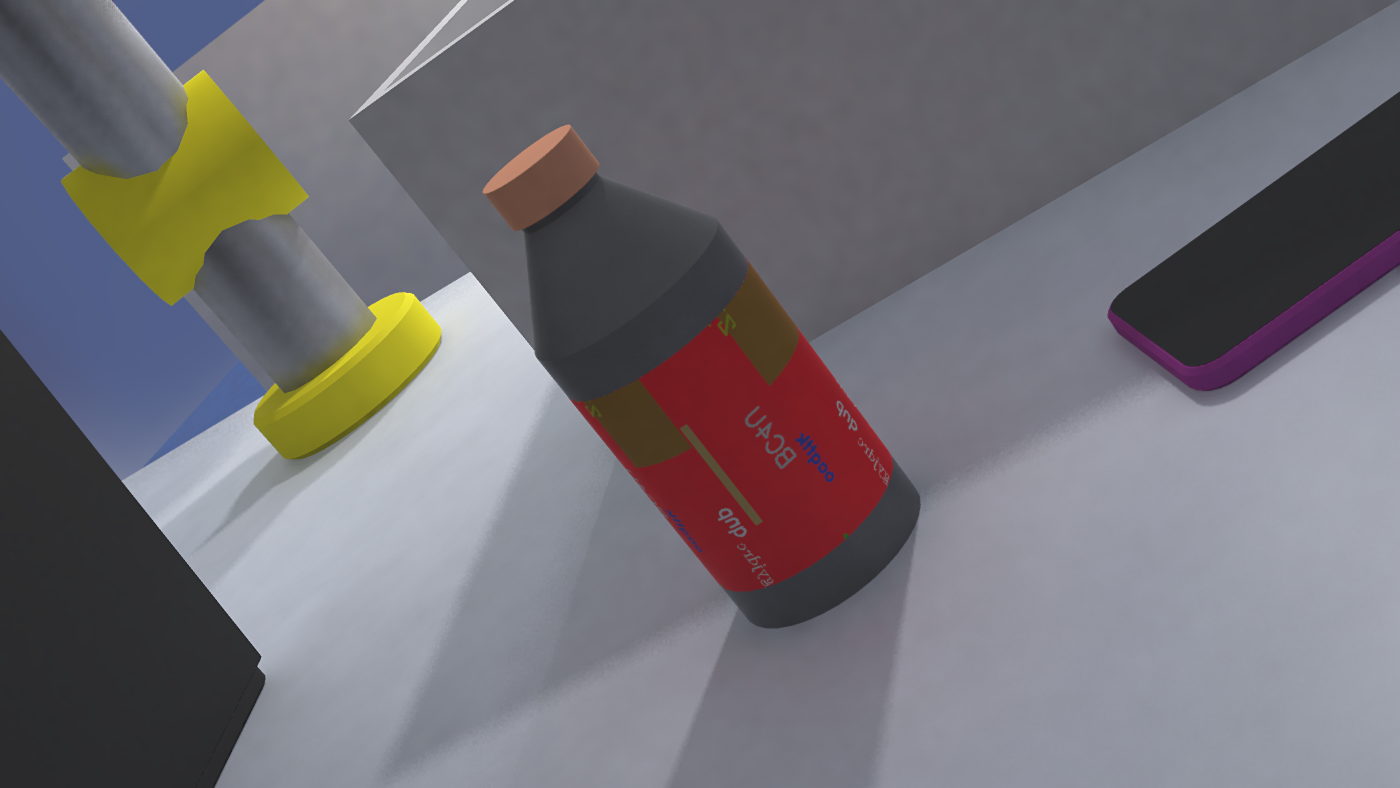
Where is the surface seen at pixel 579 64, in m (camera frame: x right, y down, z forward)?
(-0.044, -0.120, 0.620)

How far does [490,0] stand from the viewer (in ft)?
2.579

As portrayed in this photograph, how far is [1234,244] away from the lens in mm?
486

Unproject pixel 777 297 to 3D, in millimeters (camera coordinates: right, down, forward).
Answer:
(30, -37, 654)

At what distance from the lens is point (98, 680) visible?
63.9 centimetres

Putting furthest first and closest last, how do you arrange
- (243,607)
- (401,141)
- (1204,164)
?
(243,607)
(401,141)
(1204,164)

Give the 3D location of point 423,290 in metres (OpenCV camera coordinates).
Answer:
(-0.246, -0.092, 1.516)

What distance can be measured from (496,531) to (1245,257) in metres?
0.348

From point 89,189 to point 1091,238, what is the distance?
631mm

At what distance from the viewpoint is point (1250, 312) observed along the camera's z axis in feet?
1.474

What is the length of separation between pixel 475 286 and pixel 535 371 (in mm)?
277

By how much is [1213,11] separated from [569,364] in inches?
10.80

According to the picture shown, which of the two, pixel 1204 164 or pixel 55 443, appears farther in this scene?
pixel 55 443

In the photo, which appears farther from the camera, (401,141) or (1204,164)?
(401,141)

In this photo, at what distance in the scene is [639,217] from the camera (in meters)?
0.456

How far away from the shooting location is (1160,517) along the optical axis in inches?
16.31

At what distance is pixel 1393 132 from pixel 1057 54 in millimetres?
143

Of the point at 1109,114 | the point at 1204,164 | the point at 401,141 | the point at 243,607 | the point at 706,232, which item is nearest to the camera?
the point at 706,232

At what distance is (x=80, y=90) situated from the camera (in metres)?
0.940

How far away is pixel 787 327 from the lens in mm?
473

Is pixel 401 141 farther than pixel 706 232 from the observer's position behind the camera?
Yes

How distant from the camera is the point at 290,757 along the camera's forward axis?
649 mm

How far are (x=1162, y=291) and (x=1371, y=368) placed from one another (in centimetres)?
8.9
